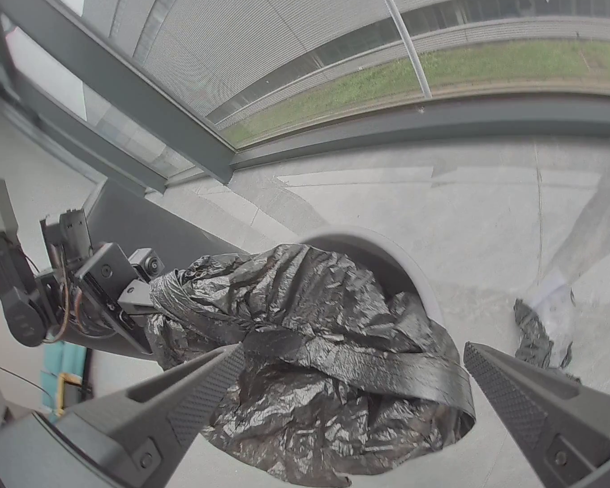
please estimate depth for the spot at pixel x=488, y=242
From the look of it, the spot at pixel x=488, y=242 is 31.9cm from the camera.
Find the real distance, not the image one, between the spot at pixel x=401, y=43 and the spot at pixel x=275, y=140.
Going straight from the spot at pixel x=401, y=43 to the spot at pixel x=275, y=140 covers 59.9cm.
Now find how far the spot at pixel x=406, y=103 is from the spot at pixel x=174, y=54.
distance from the spot at pixel x=174, y=54 to the spot at pixel x=406, y=103 is roughly 76.6cm
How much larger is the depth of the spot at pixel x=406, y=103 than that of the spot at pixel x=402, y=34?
Compared with the spot at pixel x=402, y=34, the spot at pixel x=406, y=103 is farther from the lens by 15.1cm.
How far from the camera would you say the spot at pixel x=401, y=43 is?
The spot at pixel x=401, y=43 is at a depth of 35.2cm.
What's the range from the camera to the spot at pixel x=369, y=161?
The distance from the camera to the spot at pixel x=369, y=161 is 56.8cm.
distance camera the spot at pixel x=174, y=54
The range from the camera to the spot at pixel x=174, y=54 is 59.9cm.
